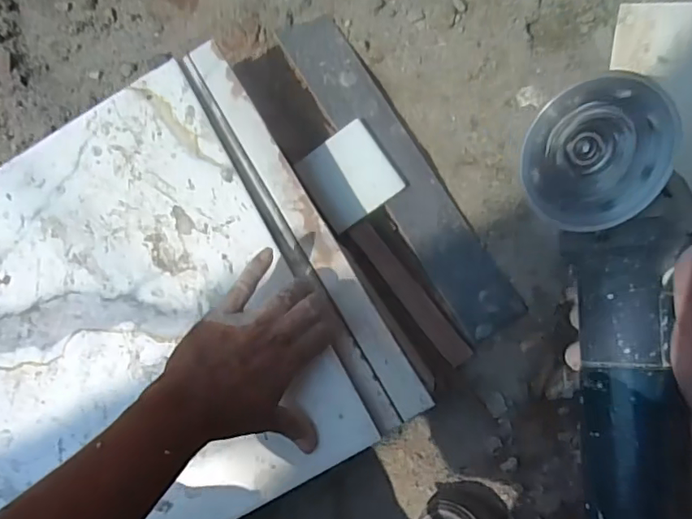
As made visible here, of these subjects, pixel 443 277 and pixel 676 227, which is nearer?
pixel 676 227

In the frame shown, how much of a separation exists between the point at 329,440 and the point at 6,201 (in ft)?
1.266

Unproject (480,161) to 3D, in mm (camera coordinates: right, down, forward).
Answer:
(137, -100, 568)

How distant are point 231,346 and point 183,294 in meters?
0.113

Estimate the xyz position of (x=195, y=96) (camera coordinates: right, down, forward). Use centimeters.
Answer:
(-14.3, -15.5, 53.1)

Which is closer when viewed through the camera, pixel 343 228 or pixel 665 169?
pixel 665 169

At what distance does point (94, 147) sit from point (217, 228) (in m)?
0.150

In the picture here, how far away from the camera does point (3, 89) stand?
0.662 metres

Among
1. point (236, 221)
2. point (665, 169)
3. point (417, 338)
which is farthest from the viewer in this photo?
point (417, 338)

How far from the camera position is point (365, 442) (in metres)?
0.469

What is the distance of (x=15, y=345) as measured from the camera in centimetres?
52.6

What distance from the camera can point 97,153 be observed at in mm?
536

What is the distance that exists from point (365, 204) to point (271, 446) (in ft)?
0.816

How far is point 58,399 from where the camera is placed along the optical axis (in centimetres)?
51.4

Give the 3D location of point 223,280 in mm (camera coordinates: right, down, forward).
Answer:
(-110, 19, 502)

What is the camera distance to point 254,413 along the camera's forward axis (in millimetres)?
419

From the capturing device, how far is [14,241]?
0.539 meters

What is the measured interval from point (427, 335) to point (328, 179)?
0.190m

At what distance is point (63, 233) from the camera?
0.533 meters

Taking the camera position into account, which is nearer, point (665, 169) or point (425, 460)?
point (665, 169)

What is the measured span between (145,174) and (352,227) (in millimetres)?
205

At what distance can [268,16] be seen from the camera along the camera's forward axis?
2.032 feet

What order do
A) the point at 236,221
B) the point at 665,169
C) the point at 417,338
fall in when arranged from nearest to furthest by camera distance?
the point at 665,169 → the point at 236,221 → the point at 417,338
